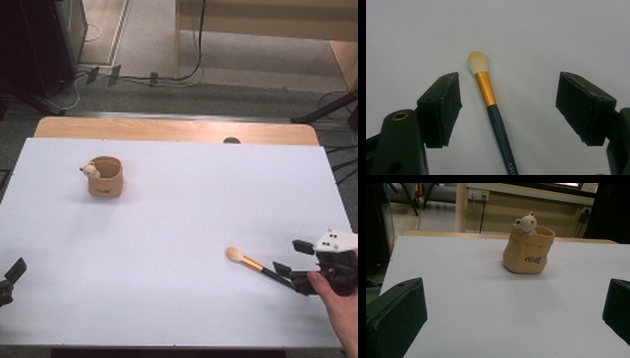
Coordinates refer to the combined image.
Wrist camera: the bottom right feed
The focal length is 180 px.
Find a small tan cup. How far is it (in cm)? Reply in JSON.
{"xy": [527, 251], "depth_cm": 31.0}
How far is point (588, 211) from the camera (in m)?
1.871
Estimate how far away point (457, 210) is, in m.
1.978
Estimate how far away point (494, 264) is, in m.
0.361
